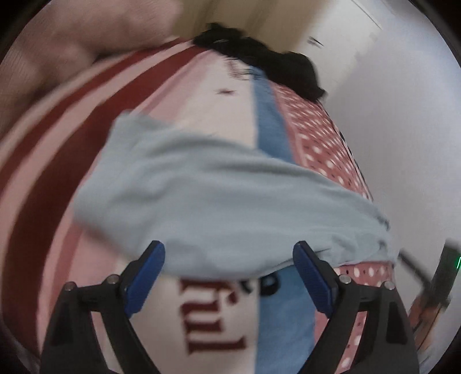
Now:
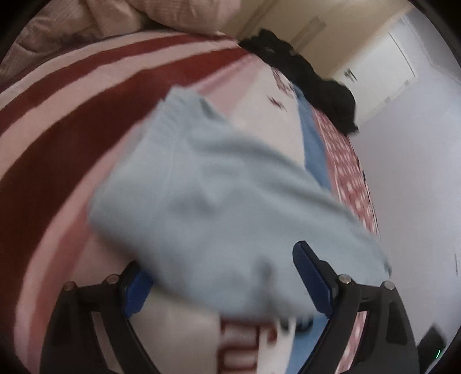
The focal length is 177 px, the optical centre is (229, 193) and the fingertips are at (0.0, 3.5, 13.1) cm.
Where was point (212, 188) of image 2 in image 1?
[155, 181]
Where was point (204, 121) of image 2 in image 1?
[146, 134]
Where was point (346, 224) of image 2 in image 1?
[313, 185]
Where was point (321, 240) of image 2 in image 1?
[278, 205]
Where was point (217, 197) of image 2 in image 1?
[159, 187]
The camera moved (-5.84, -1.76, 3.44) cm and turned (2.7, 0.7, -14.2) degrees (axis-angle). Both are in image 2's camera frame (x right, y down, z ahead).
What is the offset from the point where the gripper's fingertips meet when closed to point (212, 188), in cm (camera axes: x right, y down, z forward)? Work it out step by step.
Match in image 1: (155, 181)
Lens distortion: too large to triangulate
Depth ≈ 13.7 cm
Right of the camera = (x - centre x) × depth / focal length = (212 - 229) × 13.7 / 177 = -1.3 cm
Down from the camera = (y - centre y) × depth / focal length = (188 - 193) × 13.7 / 177 = -0.4 cm
Offset = (right, down, depth) - fingertips = (-1.3, -0.4, 13.7) - (0.0, 3.5, 13.1) = (-1.3, -3.9, 0.6) cm
Would the fingertips close on that exact spot? no
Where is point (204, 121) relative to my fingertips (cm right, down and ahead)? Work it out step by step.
Match in image 1: (146, 134)
Lens distortion: too large to triangulate
Depth ≈ 16.1 cm
Right of the camera ≈ -2.4 cm
Down from the camera ≈ -7.0 cm
Offset = (right, down, depth) - fingertips = (-2.4, -7.0, 16.1) - (0.0, 3.5, 13.1) = (-2.4, -10.5, 3.0) cm
Would the fingertips close on that exact spot? no
